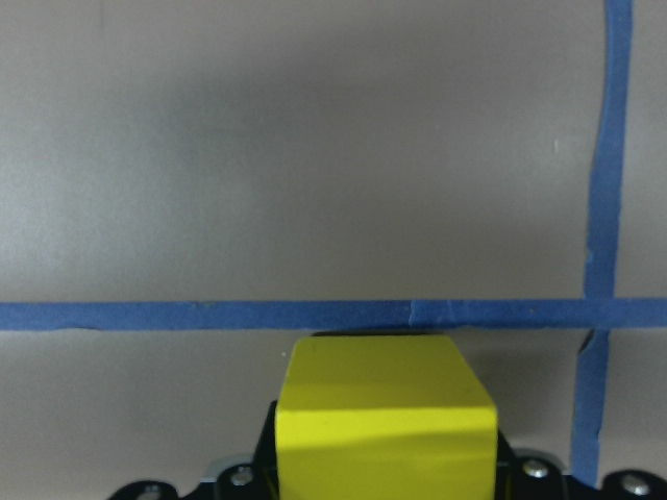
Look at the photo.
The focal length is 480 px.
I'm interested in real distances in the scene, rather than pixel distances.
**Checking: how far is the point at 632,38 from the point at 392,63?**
The point at 632,38 and the point at 392,63 are 7.1 centimeters apart.

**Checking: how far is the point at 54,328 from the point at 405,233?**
The point at 54,328 and the point at 405,233 are 12.4 centimeters apart.

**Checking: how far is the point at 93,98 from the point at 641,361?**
The point at 93,98 and the point at 641,361 are 19.7 centimeters apart.

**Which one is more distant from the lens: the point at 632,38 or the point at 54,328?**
Comparing the point at 54,328 and the point at 632,38, the more distant object is the point at 54,328.

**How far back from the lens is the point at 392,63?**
The estimated depth of the point at 392,63 from the camera is 14.7 centimeters.

